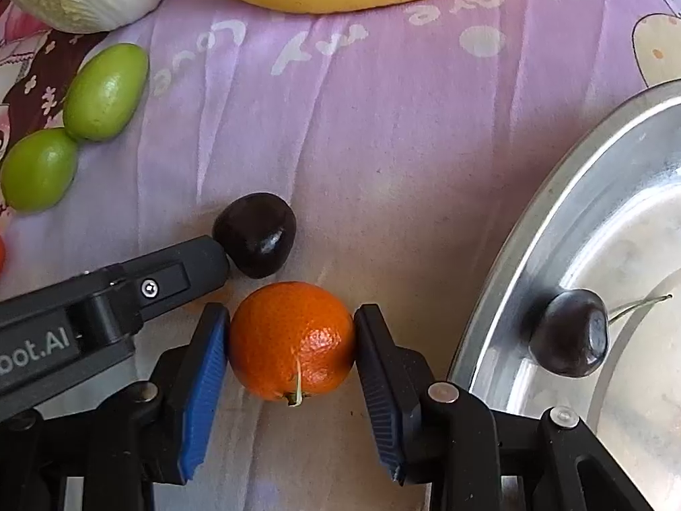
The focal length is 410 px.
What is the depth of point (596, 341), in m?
0.096
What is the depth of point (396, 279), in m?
0.138
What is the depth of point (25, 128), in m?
0.233
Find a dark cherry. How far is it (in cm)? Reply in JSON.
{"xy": [254, 227], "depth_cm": 14.3}
